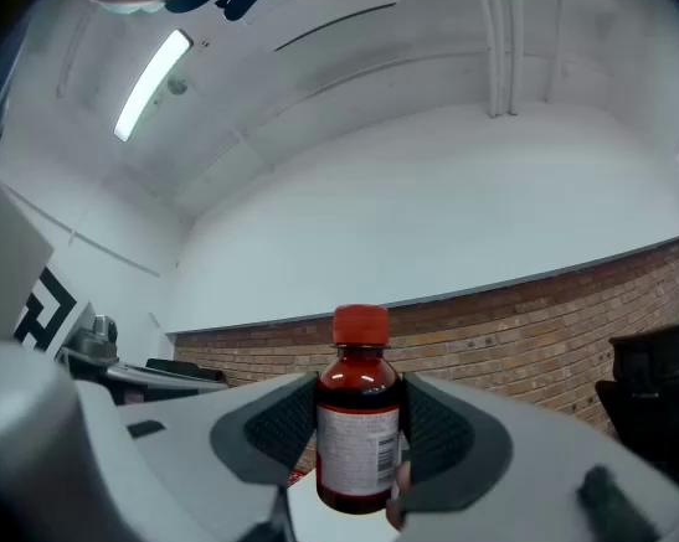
farther one between the spot at pixel (364, 376) and the spot at pixel (219, 202): spot at pixel (219, 202)
the small bottle at (356, 430) z-depth (centimetres): 7.7
the spot at pixel (365, 199) z-depth (centimetres): 113.5
the spot at pixel (349, 246) depth value (centimetres): 103.2
straight-line distance the spot at pixel (298, 142) to the small bottle at (356, 430) (centimetres): 224.1
